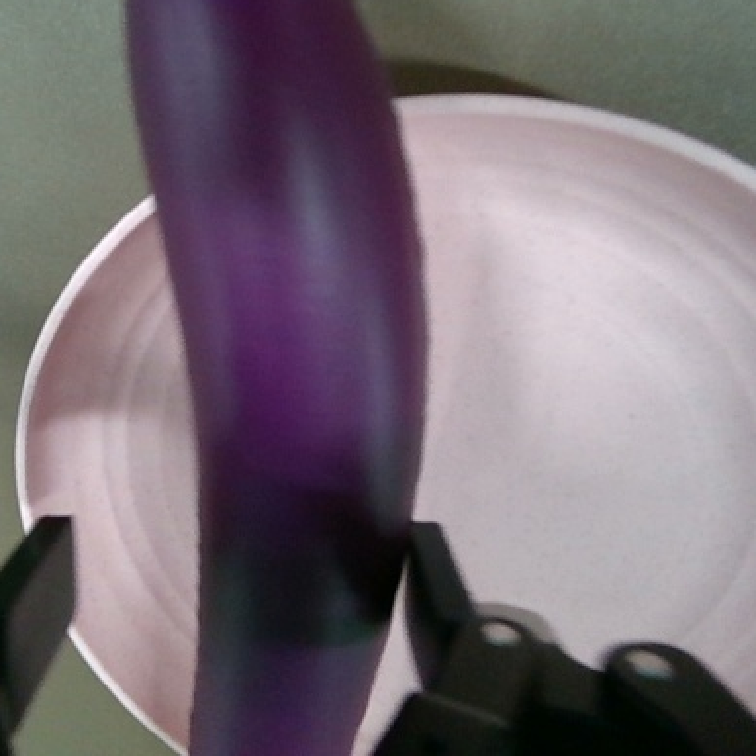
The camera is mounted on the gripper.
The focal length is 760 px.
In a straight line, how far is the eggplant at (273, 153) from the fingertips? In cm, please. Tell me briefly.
approx 10.2 centimetres

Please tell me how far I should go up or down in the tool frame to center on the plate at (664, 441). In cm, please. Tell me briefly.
Looks like 3.0 centimetres up.

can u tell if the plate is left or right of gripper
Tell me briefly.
Easy: right.

